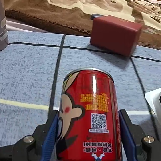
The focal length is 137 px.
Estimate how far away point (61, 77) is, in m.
0.233
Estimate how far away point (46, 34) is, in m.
0.318
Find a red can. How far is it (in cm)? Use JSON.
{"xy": [90, 120], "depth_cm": 9.0}
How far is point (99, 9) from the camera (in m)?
0.681
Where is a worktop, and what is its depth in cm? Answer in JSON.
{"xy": [1, 80], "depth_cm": 20.2}
